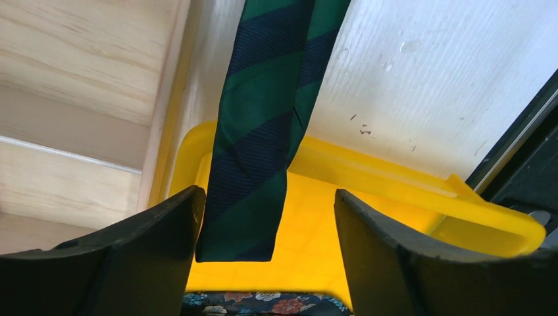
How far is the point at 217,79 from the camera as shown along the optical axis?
7.11 inches

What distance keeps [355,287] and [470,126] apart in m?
0.173

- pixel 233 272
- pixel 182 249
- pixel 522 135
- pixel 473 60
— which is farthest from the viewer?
pixel 233 272

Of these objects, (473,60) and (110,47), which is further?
(473,60)

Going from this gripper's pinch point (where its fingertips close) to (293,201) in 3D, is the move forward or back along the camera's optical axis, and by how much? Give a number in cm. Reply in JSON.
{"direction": "forward", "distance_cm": 8.9}

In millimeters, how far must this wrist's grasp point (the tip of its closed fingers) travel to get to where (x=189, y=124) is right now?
83

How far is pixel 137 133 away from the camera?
0.180 meters

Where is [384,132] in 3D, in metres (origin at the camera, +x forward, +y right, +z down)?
(0.211, 0.079, -0.021)

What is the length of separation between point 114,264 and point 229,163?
61 millimetres

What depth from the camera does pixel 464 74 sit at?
0.190 m

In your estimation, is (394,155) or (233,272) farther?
(233,272)

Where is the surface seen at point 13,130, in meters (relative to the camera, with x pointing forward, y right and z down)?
(0.143, -0.134, -0.016)

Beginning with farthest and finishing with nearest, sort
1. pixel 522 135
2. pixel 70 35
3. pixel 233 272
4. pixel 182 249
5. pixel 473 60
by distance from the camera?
pixel 233 272 → pixel 522 135 → pixel 473 60 → pixel 70 35 → pixel 182 249

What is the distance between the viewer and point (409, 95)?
19.6cm

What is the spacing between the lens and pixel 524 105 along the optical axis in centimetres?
20.7

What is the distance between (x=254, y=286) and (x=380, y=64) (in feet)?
0.802

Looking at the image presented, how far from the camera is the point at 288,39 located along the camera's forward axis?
12.5cm

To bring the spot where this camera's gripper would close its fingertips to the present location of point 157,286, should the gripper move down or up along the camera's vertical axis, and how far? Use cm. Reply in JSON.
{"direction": "down", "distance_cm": 2.5}

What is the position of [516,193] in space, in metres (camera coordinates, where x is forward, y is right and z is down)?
(0.252, 0.214, 0.028)

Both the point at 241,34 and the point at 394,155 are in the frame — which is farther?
the point at 394,155

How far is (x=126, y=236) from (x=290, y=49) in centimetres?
9.7

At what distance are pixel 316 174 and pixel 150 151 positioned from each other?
0.089 meters

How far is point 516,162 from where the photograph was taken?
0.779 feet

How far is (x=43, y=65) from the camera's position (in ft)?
0.538

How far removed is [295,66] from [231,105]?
3.4 cm

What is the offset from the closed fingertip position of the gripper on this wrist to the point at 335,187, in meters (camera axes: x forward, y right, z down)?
(0.084, 0.052, 0.004)

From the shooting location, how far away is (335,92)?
0.191 m
